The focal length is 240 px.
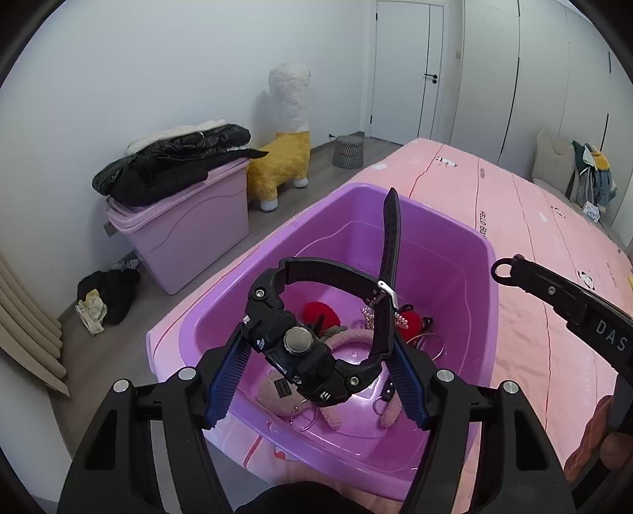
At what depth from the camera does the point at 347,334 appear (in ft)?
1.162

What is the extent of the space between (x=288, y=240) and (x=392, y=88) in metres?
3.052

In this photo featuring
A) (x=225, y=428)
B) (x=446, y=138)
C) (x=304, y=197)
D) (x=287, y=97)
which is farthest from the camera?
(x=446, y=138)

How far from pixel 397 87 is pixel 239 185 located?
246.8 cm

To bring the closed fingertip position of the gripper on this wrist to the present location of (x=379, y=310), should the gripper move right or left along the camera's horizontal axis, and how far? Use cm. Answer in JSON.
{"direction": "right", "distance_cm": 3.1}

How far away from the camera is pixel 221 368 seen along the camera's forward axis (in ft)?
0.264

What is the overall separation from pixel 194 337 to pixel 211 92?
1579 millimetres

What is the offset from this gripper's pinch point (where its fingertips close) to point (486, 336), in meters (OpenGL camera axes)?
(0.166, -0.036, -0.059)

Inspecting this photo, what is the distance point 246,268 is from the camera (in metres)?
0.227

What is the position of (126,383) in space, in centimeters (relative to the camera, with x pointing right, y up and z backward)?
(-7.0, -4.4, -6.1)

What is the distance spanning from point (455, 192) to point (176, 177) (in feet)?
3.506

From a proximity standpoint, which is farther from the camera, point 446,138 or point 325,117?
point 325,117

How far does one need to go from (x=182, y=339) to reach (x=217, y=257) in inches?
43.36

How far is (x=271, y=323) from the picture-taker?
0.278 feet

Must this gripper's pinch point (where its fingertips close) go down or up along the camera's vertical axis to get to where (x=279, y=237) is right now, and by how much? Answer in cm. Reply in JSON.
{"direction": "up", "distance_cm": 6.5}

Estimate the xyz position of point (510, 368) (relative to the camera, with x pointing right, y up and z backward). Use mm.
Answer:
(378, -204, -330)

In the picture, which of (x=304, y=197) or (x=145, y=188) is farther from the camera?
(x=304, y=197)

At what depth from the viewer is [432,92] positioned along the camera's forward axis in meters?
2.023

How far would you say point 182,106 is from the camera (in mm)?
1020

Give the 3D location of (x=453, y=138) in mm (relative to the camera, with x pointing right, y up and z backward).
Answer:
(1284, 1189, -1796)

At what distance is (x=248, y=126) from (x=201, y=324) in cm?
175.2

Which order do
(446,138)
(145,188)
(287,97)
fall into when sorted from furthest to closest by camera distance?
(446,138) → (287,97) → (145,188)

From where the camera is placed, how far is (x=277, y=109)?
1.372 m

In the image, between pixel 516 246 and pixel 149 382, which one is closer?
pixel 516 246

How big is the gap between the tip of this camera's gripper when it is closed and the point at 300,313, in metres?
0.255

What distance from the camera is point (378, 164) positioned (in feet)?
3.035

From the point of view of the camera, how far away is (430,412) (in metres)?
0.061
